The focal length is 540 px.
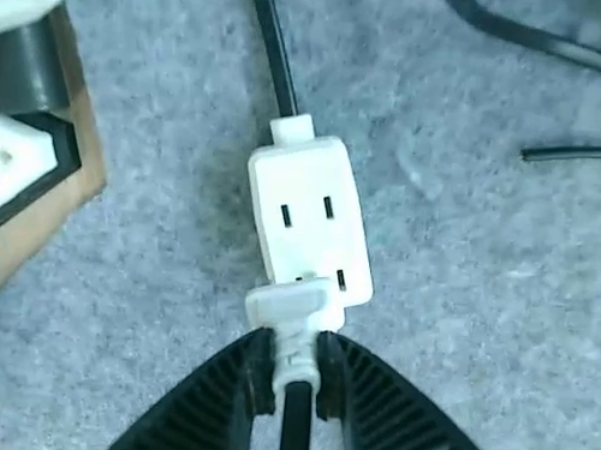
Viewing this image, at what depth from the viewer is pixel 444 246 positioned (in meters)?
0.174

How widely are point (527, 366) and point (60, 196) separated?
0.163 metres

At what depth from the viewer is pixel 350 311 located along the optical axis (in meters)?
0.180

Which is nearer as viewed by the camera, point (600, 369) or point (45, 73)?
point (45, 73)

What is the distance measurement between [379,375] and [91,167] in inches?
4.27

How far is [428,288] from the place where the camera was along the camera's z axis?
0.583 ft

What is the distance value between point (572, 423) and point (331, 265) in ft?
0.378

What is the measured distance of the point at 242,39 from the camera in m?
0.159

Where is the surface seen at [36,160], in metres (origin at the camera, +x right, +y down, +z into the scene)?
(-0.073, -0.018, 0.157)

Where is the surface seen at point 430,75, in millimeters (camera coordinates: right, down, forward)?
(39, -45, 161)

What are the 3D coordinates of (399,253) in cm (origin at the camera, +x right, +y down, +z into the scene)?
(3.2, 0.9, 17.5)

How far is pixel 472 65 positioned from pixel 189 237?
0.101 meters

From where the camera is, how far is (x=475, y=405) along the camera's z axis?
18.9 centimetres

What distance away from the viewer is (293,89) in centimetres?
16.2

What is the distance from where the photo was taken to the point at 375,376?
10.8 cm

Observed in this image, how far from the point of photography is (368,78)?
6.35 inches

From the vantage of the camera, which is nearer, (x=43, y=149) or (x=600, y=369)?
(x=43, y=149)

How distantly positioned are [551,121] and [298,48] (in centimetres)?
8.1

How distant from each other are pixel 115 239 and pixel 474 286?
11.6 cm

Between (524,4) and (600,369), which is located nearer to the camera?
(524,4)

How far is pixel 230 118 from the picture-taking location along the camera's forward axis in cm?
16.4
